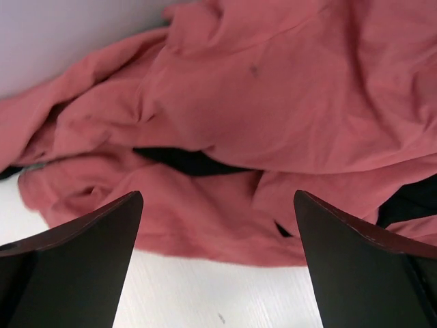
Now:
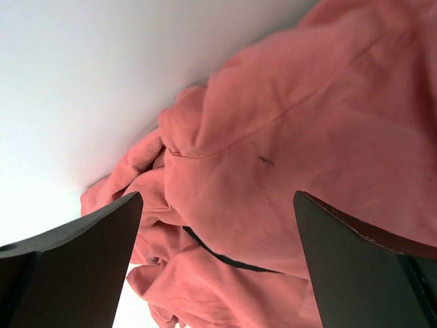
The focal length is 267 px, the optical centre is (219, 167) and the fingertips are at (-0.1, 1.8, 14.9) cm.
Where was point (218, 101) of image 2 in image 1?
[238, 9]
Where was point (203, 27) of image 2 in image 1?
out of view
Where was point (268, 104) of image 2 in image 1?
[269, 25]
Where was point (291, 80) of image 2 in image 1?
[284, 11]
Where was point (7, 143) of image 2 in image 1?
out of view
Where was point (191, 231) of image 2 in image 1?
[145, 151]
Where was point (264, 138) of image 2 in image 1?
[257, 52]
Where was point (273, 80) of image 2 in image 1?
[275, 7]
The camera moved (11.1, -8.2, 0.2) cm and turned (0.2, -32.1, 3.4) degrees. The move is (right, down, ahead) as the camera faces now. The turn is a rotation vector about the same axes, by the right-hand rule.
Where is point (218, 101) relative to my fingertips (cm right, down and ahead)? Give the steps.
Match in image 1: (238, 9)
Lens distortion: small
Without the rotation = (238, 9) rotated by (-0.2, 32.1, -3.4) degrees = (401, -31)
Shift in x = 401 - 218 = 183 px
Pixels from centre = 401 - 219 = 182 px
Depth = (focal length × move right - pixels from centre × move ahead) / shift = (267 × 11.1 - 182 × 0.2) / 183 = (2963.7 - 36.4) / 183 = 2927.3 / 183 = 16.0 cm
Right of the camera = (x - centre x) × depth / focal length = (218 - 219) × 16.0 / 267 = -0.1 cm
Down from the camera = (y - centre y) × depth / focal length = (101 - 167) × 16.0 / 267 = -4.0 cm
From the fingertips = (right, down, depth) - fingertips = (-0.1, -4.0, 16.0) - (-0.1, 1.8, 14.9) = (0.0, -5.8, 1.1) cm
If I closed now, would that point be between the fingertips? no
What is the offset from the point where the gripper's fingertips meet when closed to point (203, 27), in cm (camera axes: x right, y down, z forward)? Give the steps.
Match in image 1: out of view, so can't triangulate
Estimated depth ≈ 17.9 cm
Right of the camera = (x - centre x) × depth / focal length = (203 - 219) × 17.9 / 267 = -1.1 cm
Down from the camera = (y - centre y) × depth / focal length = (27 - 167) × 17.9 / 267 = -9.4 cm
From the fingertips = (right, down, depth) - fingertips = (-1.1, -9.4, 17.9) - (-0.1, 1.8, 14.9) = (-1.0, -11.2, 3.0) cm
If I closed now, would that point be between the fingertips? no
